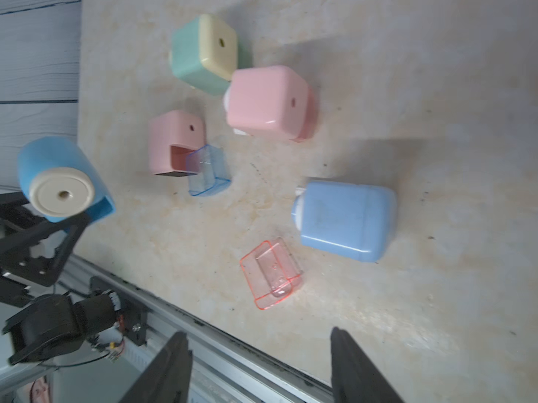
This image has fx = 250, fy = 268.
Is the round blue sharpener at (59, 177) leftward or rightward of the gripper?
Left.
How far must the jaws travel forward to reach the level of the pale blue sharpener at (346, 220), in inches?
3.8 inches.
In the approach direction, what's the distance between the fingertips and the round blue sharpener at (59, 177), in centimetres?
14.7 centimetres.
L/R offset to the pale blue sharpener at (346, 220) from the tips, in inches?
Right 2.4 inches.
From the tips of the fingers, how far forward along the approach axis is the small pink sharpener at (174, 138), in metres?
0.259 metres.
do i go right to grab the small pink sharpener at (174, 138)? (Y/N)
N.
